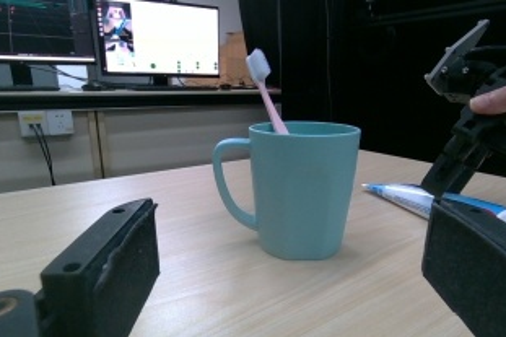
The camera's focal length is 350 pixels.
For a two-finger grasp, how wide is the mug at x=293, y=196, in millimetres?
110 mm
